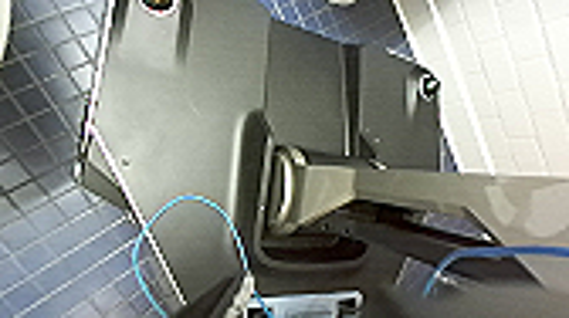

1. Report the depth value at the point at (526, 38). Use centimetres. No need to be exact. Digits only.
82
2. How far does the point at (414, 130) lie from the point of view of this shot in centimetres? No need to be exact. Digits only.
61
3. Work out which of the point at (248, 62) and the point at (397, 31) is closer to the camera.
point at (248, 62)
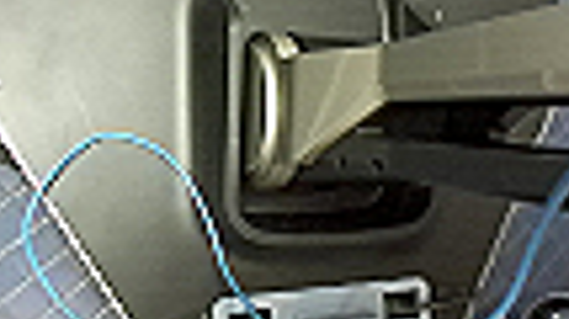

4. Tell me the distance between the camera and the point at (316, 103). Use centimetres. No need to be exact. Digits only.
29
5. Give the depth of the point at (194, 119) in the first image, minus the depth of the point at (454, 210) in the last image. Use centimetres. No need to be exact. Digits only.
-8
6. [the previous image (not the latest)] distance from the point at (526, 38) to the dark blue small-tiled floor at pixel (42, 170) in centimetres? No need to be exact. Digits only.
122
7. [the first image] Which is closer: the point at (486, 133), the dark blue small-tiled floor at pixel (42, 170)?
dark blue small-tiled floor at pixel (42, 170)
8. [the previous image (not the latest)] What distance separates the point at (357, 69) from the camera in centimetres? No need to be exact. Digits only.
58
